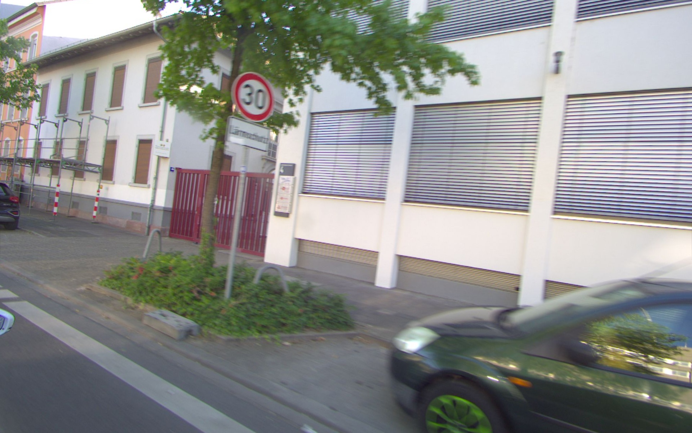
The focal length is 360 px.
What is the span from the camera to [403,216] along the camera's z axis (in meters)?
8.57

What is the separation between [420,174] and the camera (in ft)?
27.8

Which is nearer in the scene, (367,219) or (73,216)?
(367,219)

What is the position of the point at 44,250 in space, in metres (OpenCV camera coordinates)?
(-7.53, 0.57, 8.83)

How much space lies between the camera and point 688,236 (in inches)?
233

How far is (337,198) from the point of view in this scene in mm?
9787

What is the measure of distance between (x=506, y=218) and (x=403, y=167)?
8.47 ft

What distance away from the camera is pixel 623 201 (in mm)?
6440

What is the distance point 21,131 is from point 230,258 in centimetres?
2121

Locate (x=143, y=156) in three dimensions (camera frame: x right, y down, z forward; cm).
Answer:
(-838, -275, 1464)

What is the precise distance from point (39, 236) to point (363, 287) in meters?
9.91

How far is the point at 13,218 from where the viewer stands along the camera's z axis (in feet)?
35.8

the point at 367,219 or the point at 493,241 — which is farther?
the point at 367,219

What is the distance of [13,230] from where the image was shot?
445 inches

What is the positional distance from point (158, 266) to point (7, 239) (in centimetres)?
781

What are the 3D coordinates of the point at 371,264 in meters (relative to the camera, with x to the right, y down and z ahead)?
(0.61, 0.95, 9.15)

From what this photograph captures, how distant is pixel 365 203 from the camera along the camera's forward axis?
29.9ft

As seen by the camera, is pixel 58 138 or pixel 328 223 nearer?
pixel 328 223

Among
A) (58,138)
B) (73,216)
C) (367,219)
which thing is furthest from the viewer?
(58,138)

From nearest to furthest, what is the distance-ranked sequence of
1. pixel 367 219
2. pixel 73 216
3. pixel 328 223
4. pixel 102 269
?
1. pixel 102 269
2. pixel 367 219
3. pixel 328 223
4. pixel 73 216

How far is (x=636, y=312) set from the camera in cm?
215

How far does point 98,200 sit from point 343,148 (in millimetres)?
12321

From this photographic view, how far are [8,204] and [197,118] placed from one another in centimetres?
992
